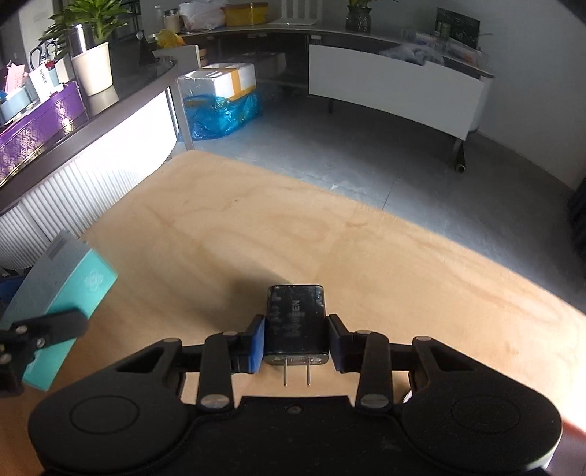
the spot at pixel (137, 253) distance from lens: 187 mm
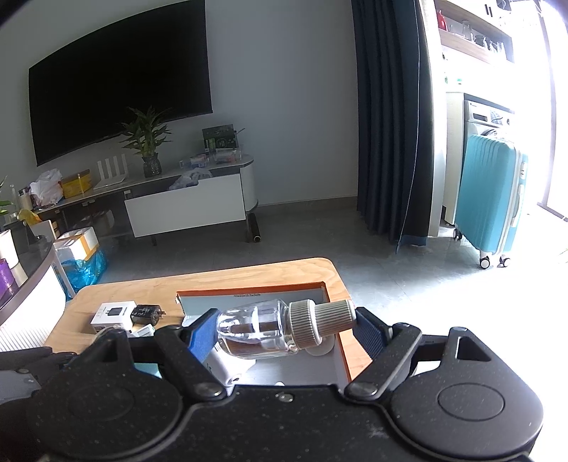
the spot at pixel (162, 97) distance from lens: 1156 mm
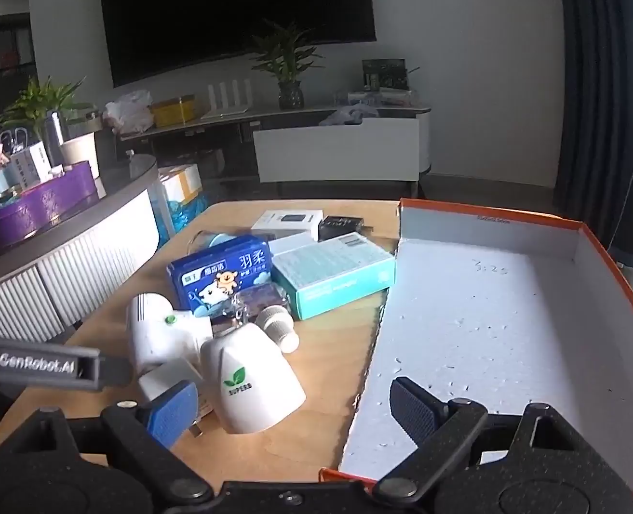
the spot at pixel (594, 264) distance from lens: 270 mm
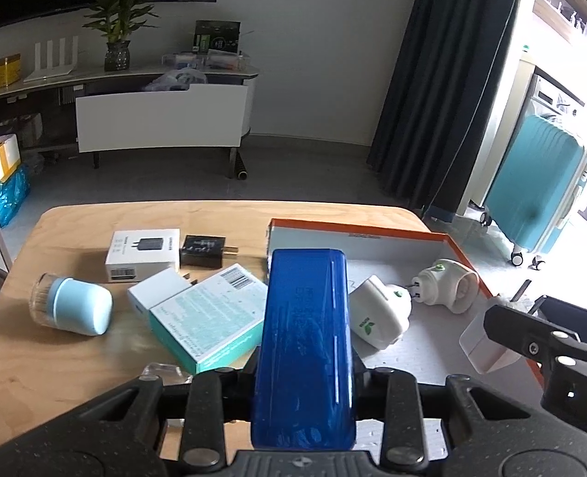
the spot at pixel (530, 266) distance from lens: 1210 mm
